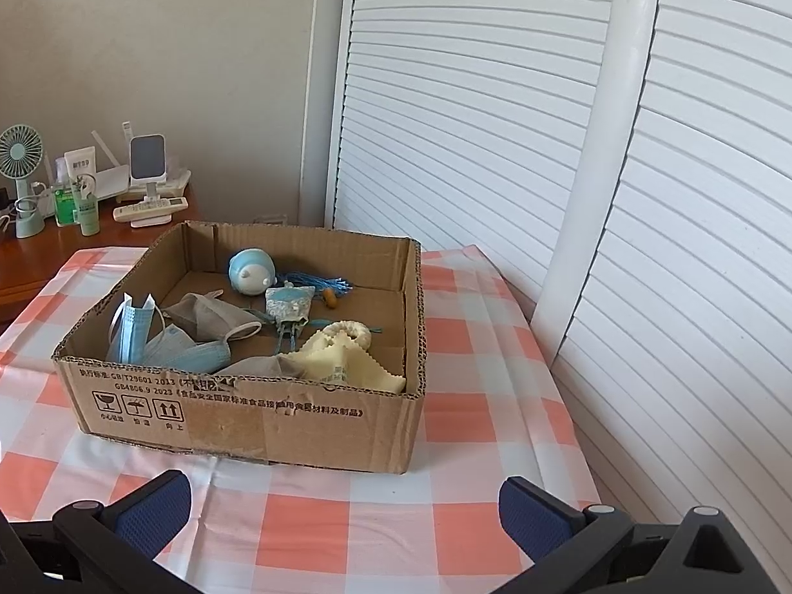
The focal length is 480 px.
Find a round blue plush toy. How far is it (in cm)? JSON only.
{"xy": [251, 270], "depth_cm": 45.2}
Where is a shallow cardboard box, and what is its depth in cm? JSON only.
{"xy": [247, 424], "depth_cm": 30.9}
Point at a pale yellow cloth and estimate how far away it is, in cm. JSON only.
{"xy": [343, 354], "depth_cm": 36.9}
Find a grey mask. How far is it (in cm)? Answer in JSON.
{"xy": [207, 315], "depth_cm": 39.3}
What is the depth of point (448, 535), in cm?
29.8
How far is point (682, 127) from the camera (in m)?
0.280
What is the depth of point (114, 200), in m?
0.846
